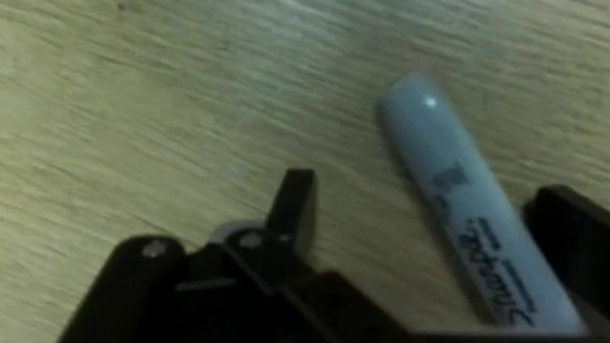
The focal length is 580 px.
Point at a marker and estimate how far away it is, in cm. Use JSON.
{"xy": [483, 208], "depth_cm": 14.6}
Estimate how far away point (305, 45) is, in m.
0.165
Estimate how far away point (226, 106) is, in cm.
16.7
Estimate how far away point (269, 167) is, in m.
0.166
